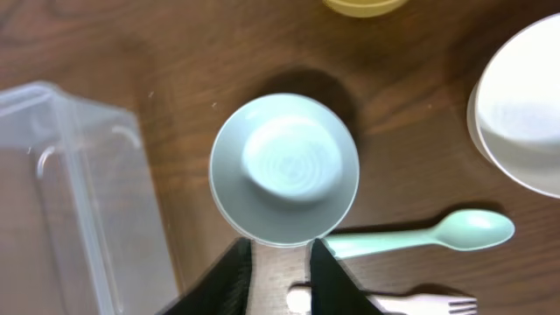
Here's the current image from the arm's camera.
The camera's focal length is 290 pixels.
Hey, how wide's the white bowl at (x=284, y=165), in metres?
0.126 m
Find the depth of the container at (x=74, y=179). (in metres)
0.208 m
